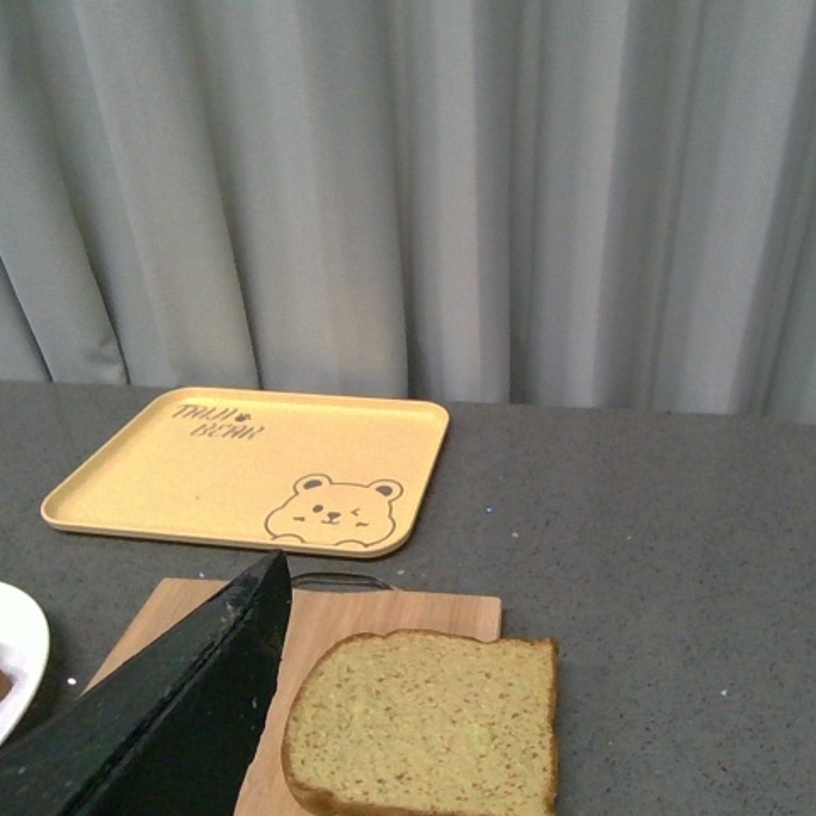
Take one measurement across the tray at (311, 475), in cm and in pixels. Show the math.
Physical size: about 31.0 cm
Edges: (87, 459), (428, 482)
Size in pixels = sqrt((428 - 87)^2 + (482 - 459)^2) = 342 px
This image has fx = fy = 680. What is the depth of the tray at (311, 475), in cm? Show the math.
Depth = focal length * physical size / size in pixels = 680 * 31.0 / 342 = 61.6 cm
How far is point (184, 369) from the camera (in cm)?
72.2
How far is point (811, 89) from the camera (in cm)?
57.0
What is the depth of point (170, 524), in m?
0.54
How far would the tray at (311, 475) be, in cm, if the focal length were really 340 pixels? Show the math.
Depth = focal length * physical size / size in pixels = 340 * 31.0 / 342 = 30.8 cm
